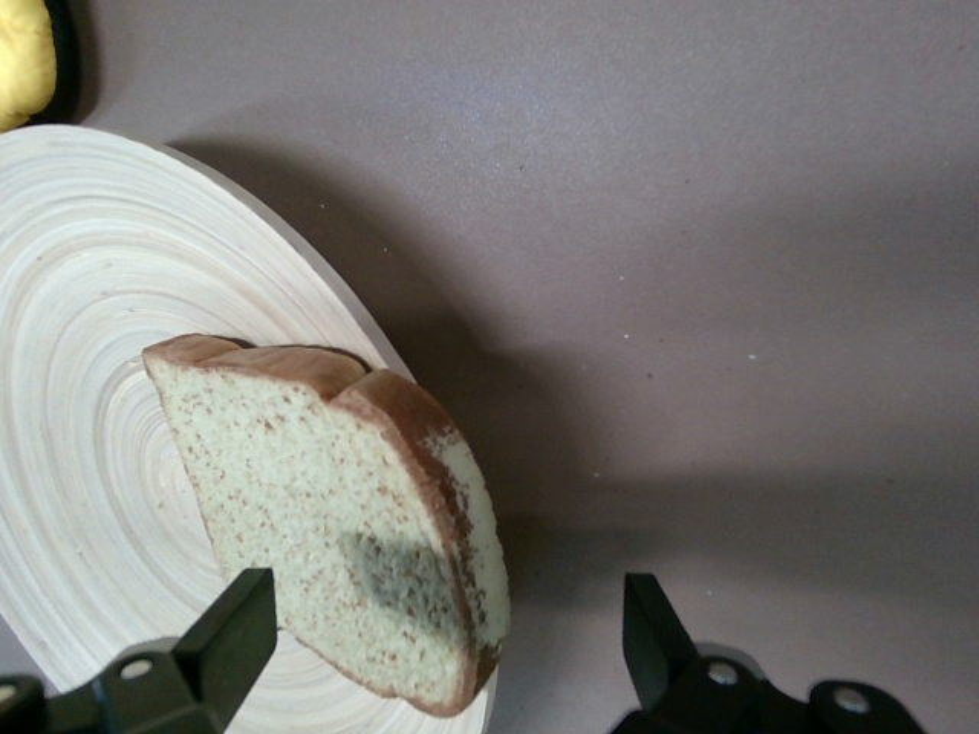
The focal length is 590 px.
If you push the plate near [92, 384] toward the centre of the photo, on which side of it are you, right or left?
(A) right
(B) left
B
Imagine arms parked at each side of the frame. Which arm, right or left, would need to stretch less to reach the bread near [329, 513]?
(A) right
(B) left
B
